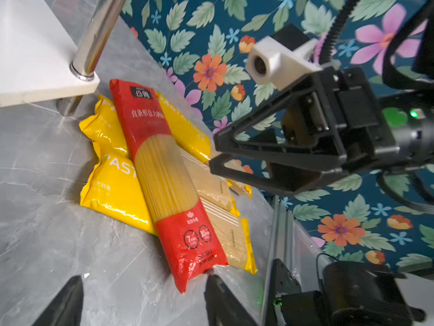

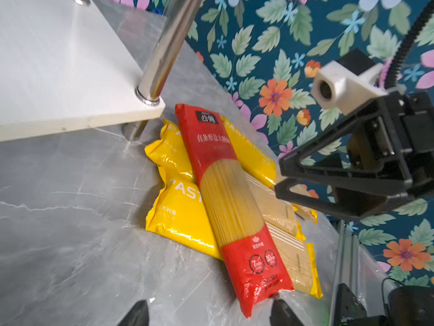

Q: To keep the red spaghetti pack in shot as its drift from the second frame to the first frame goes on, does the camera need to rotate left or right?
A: left
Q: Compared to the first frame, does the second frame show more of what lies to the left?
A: yes
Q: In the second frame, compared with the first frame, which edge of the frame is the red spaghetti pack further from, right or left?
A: left
